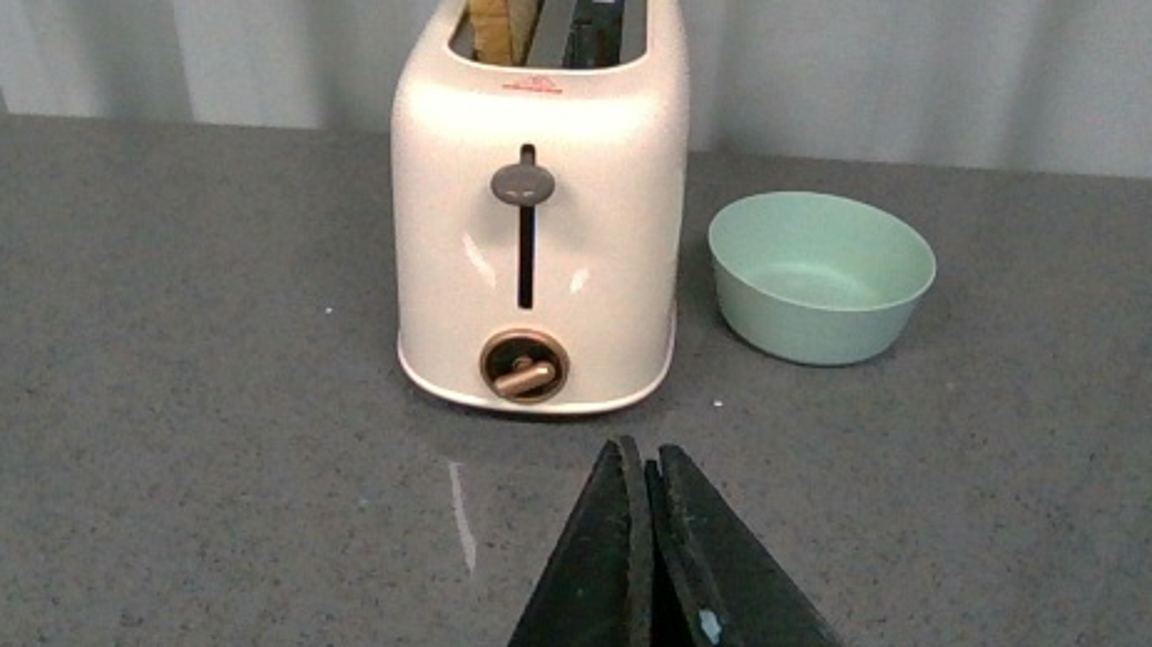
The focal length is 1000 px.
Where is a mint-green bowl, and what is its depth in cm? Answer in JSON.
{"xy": [822, 277], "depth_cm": 58.3}
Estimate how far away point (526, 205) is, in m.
0.396
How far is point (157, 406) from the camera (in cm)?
47.6
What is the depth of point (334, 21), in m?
0.719
